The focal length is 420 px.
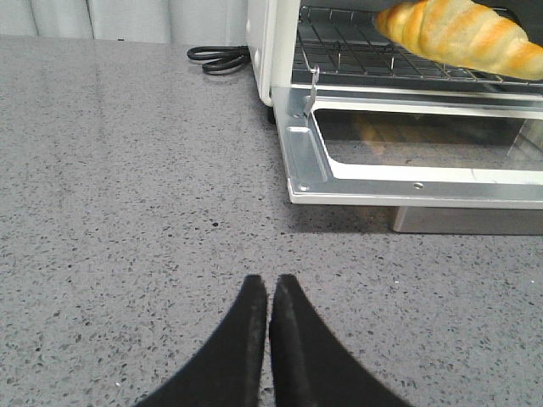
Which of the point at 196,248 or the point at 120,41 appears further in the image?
the point at 120,41

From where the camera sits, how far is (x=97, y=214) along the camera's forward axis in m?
0.277

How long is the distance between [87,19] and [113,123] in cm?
28.6

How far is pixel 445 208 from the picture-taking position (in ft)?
0.892

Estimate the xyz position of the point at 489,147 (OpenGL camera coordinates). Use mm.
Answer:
(209, 37, -405)

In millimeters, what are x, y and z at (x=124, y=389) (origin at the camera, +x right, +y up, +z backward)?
(-64, -88, -182)

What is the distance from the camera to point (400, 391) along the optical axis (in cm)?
19.2

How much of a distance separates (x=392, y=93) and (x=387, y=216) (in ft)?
0.470

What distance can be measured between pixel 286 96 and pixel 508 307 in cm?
23.1

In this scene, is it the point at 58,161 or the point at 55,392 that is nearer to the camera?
the point at 55,392

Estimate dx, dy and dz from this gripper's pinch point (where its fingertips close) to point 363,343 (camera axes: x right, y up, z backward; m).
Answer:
(0.046, -0.046, -0.095)

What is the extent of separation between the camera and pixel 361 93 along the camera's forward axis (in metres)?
0.385

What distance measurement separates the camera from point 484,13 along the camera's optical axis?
0.346 metres

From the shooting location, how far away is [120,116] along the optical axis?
0.401 meters

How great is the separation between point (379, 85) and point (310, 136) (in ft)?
0.431

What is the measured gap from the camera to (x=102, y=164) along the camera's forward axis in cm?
32.8

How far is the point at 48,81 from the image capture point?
1.500ft

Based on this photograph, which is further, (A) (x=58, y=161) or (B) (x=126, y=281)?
(A) (x=58, y=161)

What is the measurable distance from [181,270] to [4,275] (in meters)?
0.093

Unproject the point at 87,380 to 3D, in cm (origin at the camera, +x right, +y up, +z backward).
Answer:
(-8.0, -8.5, -18.4)

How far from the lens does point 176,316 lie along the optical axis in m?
0.215

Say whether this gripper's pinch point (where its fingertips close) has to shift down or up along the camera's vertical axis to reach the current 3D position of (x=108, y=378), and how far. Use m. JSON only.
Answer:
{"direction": "down", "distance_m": 0.051}

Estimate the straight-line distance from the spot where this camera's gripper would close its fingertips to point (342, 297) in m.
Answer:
0.128

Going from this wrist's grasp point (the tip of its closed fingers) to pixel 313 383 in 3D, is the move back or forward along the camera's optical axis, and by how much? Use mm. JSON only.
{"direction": "back", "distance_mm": 50}

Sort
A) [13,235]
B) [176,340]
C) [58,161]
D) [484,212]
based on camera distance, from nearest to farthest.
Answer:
[176,340]
[13,235]
[484,212]
[58,161]

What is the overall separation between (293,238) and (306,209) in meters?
0.035

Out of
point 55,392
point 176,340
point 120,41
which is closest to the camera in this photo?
point 55,392
